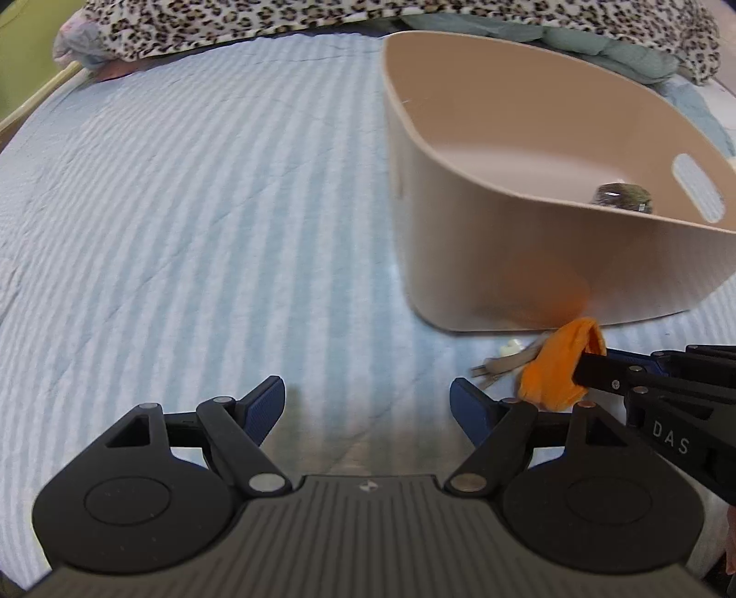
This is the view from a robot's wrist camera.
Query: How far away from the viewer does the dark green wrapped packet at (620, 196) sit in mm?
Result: 217 millimetres
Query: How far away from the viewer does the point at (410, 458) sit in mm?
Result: 160 millimetres
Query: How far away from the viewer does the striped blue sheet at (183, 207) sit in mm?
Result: 244 millimetres
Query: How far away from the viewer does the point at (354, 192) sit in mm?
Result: 250 millimetres
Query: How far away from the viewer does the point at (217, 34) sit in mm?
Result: 441 millimetres
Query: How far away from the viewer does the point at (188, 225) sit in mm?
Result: 234 millimetres
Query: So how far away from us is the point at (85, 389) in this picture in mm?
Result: 168 millimetres
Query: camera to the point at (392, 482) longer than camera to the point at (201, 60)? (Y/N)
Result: N
